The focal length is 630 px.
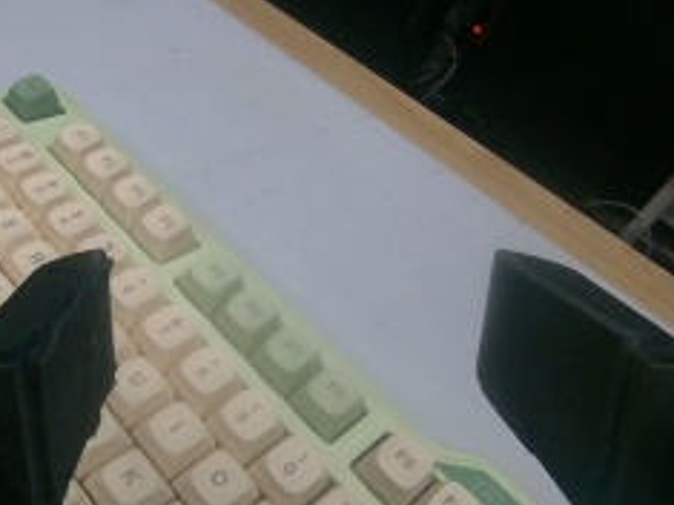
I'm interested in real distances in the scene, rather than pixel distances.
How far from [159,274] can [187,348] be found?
0.119 feet

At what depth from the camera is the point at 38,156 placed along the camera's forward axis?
223 mm

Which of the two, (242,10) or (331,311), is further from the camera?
(242,10)

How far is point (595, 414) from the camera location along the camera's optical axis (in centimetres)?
8.0

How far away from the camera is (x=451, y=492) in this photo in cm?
17.8

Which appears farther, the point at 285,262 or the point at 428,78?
the point at 428,78

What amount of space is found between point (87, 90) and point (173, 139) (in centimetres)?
5.8

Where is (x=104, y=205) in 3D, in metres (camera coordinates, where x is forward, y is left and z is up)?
(0.225, 0.087, 0.018)

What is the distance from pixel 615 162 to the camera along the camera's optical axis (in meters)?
1.60

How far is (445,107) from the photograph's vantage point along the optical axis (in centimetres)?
188.3

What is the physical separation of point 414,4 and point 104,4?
1425 millimetres

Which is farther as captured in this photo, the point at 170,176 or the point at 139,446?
the point at 170,176

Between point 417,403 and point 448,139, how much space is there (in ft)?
0.88

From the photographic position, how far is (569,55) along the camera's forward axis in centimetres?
163.7

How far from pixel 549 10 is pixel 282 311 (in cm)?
166.5

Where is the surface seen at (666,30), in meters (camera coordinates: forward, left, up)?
(1.479, -0.705, 0.481)

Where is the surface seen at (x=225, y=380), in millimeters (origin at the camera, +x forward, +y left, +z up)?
(182, 34, -38)

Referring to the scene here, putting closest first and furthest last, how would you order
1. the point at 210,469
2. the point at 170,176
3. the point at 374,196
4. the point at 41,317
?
the point at 41,317 < the point at 210,469 < the point at 170,176 < the point at 374,196

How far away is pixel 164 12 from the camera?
17.17 inches

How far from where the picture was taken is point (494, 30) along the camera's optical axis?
1.76 meters

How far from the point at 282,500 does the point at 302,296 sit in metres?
0.12

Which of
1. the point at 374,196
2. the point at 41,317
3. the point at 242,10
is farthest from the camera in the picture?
the point at 242,10

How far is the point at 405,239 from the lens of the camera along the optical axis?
1.094ft
